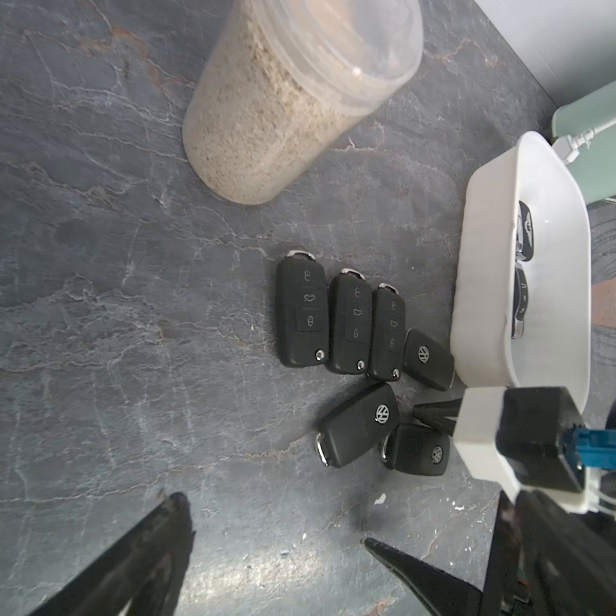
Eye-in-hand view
> In this frame, does nudging the gripper right put more distance between it and the storage box at (483, 255)?
no
> Using the jar at (291, 107) as the anchor, say whether the storage box at (483, 255) is right or left of it in the image.
right
> Can you tell whether the jar at (291, 107) is farther from the camera or closer to it than the storage box at (483, 255)?
closer
